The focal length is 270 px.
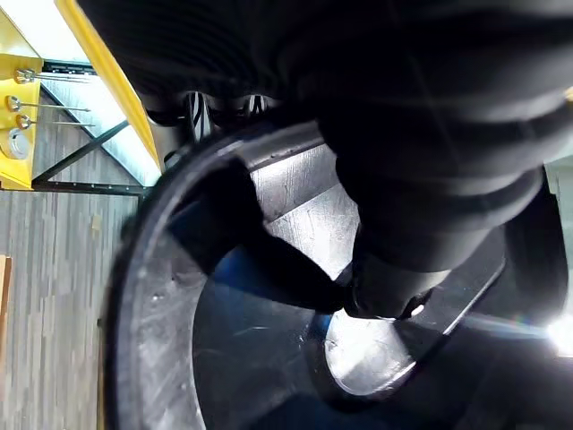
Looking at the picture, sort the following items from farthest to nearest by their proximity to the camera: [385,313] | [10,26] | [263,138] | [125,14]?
[10,26], [385,313], [263,138], [125,14]

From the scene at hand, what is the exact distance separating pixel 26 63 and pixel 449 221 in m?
1.256

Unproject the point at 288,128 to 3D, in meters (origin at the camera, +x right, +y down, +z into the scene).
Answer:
(0.000, -0.029, 0.082)

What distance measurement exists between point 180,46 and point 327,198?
6.7 centimetres

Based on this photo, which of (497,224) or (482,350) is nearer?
(497,224)

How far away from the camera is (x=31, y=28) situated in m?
0.839

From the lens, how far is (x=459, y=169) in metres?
0.057

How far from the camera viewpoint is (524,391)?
10.2cm

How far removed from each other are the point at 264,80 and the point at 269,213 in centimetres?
4.5

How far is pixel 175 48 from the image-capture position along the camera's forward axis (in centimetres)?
6.5

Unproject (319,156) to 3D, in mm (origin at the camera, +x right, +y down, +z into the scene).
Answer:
(11, -25, 97)

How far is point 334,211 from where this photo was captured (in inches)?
4.33

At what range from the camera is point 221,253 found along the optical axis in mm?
97

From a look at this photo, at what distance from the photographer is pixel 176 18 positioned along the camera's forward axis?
58 millimetres

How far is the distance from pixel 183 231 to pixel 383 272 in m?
0.064

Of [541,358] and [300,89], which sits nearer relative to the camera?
[300,89]

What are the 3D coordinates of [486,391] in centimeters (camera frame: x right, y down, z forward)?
(8.4, 7.0, 11.3)

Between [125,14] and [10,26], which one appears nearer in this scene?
[125,14]

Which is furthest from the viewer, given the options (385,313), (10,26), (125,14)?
(10,26)

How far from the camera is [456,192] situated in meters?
0.061

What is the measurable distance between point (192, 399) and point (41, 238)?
5.137ft

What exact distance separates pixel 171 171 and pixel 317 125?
0.044 m

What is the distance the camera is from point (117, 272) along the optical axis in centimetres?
7.1
